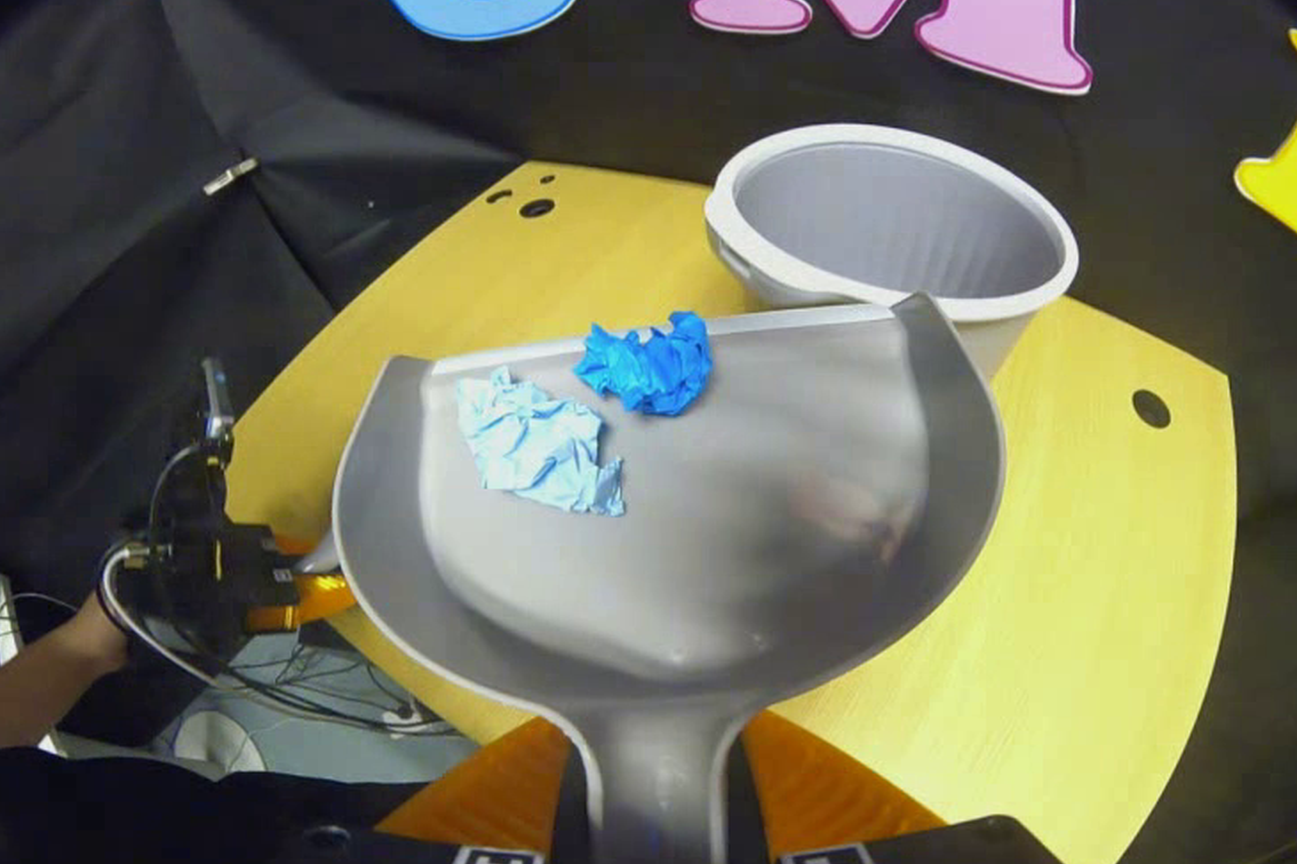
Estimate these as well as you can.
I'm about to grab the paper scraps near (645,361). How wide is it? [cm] about 4.6 centimetres
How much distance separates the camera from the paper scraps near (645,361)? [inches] about 7.5 inches
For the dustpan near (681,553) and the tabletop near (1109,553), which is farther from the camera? the tabletop
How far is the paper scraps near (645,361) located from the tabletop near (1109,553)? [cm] about 41.5 centimetres
